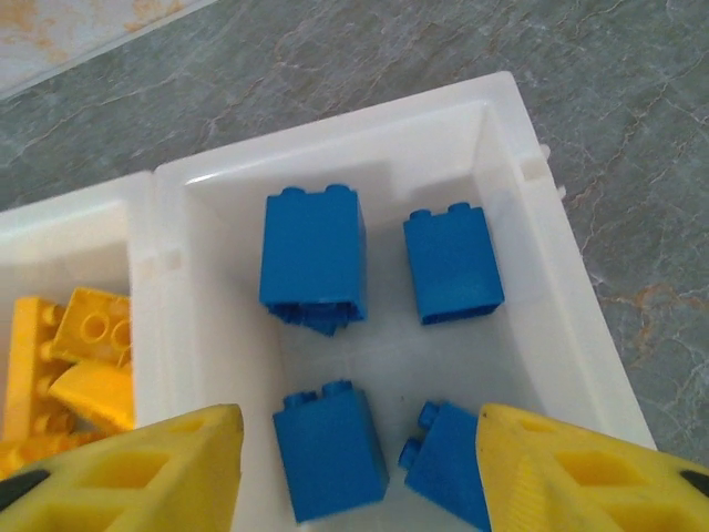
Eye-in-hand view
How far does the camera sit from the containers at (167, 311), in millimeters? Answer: approximately 128mm
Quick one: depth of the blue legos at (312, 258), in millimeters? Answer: approximately 140mm
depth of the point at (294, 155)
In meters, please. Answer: approximately 0.138m
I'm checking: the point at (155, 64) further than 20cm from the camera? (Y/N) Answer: Y
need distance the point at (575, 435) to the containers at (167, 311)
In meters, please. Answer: approximately 0.110m
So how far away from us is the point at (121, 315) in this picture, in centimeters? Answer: approximately 19.2cm
